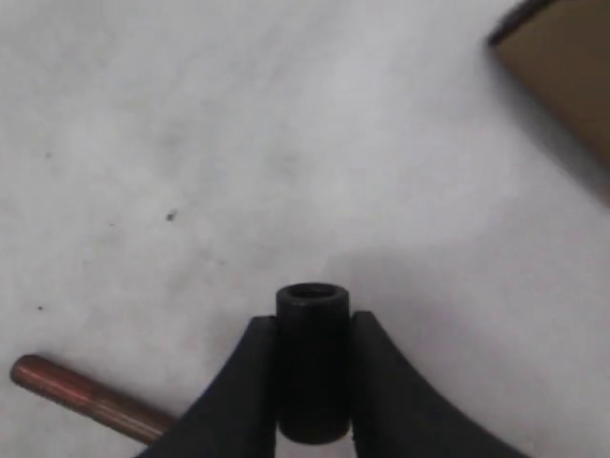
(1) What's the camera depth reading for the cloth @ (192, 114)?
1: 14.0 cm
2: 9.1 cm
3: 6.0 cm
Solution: 1
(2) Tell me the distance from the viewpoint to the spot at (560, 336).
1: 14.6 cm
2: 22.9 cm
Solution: 1
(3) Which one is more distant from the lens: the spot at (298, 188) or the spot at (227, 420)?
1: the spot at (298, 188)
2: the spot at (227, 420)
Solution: 1
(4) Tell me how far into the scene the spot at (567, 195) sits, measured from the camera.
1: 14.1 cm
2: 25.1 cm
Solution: 1
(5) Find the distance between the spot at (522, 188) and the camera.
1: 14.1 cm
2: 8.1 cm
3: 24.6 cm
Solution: 1
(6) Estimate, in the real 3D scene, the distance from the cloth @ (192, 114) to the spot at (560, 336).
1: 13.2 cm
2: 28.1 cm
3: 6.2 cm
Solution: 1
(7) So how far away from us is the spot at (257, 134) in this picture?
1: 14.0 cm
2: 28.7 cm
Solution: 1
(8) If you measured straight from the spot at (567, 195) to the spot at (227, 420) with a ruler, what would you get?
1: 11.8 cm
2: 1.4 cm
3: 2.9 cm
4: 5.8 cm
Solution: 1
